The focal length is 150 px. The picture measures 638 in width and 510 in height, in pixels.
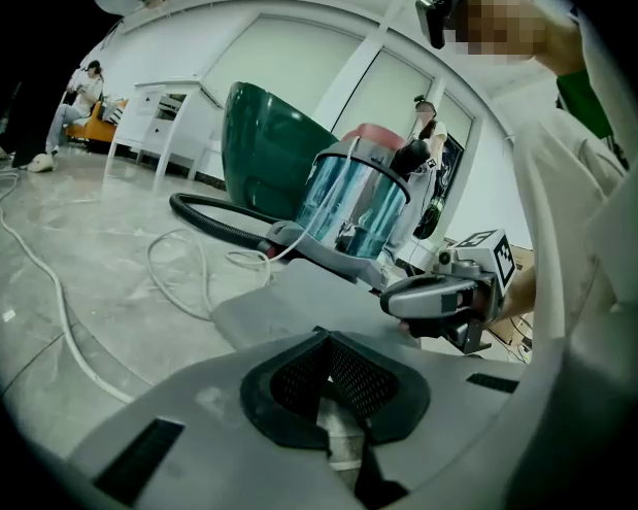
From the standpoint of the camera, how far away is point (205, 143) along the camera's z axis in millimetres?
1104

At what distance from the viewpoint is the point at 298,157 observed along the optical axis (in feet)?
2.235

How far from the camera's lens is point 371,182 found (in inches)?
13.36

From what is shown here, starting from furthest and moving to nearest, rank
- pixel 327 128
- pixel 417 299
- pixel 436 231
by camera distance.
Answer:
pixel 436 231
pixel 327 128
pixel 417 299

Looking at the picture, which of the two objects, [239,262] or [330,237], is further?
[330,237]

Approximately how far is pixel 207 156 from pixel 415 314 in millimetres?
1851

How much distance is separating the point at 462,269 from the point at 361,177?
287mm

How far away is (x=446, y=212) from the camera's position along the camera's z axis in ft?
5.041

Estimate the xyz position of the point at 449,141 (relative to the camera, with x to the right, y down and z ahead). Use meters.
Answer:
(1.717, -1.523, 1.404)

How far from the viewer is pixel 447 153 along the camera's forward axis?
1466 mm

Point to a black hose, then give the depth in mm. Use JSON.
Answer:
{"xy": [212, 224], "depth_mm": 351}

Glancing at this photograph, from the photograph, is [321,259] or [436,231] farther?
[436,231]

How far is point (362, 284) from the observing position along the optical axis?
0.388 metres

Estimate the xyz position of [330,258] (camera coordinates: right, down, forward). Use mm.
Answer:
(28, 8, 377)

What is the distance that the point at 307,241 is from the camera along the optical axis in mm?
388

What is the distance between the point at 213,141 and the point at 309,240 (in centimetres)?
160.9

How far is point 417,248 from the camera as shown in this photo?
5.096 feet

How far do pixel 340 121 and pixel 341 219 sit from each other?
64.12 inches
